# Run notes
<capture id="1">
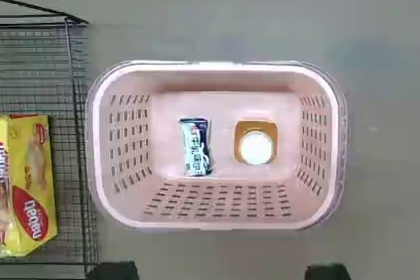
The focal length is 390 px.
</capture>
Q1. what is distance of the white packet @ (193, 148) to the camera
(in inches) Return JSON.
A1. {"result_in": 23.3}

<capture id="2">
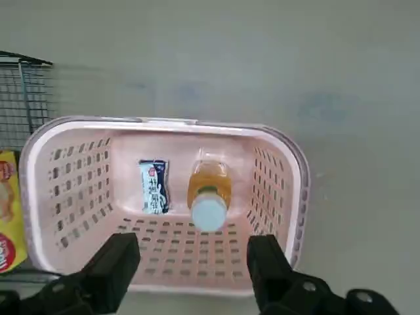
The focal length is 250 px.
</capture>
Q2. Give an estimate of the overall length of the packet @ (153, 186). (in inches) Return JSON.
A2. {"result_in": 3.5}

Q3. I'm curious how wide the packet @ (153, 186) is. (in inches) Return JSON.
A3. {"result_in": 1.6}

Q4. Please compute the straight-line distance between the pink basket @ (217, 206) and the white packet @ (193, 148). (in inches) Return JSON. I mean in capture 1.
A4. {"result_in": 4.4}

